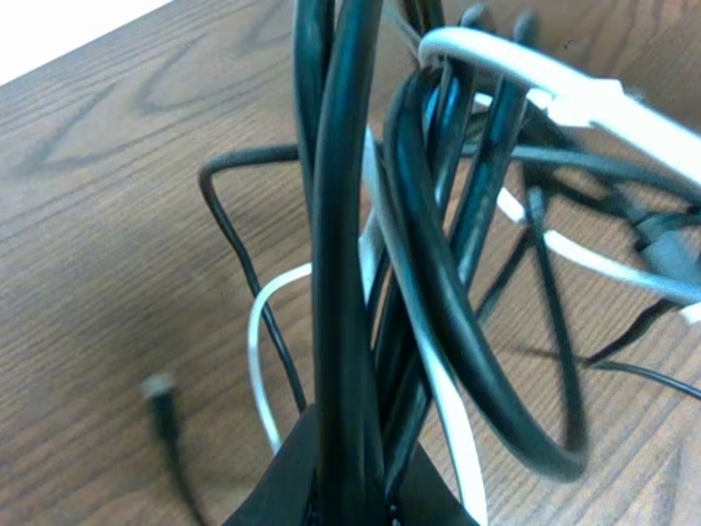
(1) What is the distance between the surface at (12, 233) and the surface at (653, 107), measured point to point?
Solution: 0.498 m
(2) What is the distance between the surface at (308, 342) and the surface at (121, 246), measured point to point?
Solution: 0.144 m
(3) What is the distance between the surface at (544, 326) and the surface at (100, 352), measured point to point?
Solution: 0.269 m
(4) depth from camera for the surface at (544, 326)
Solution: 0.293 m
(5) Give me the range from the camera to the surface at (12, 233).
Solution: 0.321 m
